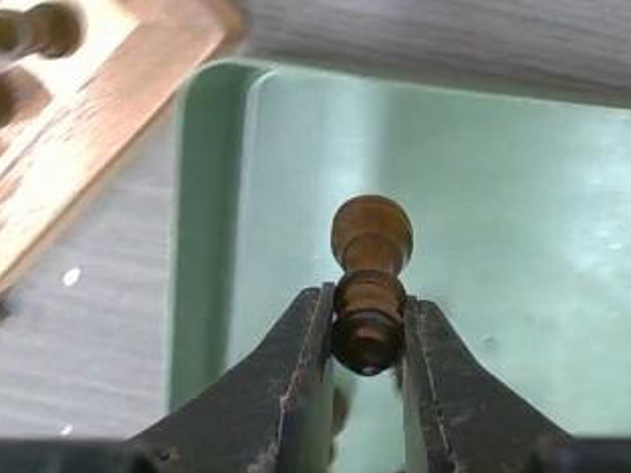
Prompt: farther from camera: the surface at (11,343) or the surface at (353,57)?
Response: the surface at (11,343)

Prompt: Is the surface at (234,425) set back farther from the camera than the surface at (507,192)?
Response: no

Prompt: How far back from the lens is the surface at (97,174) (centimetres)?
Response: 25.3 centimetres

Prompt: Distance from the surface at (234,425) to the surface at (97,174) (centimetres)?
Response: 18.3 centimetres

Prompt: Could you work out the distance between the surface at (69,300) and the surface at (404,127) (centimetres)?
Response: 13.6 centimetres

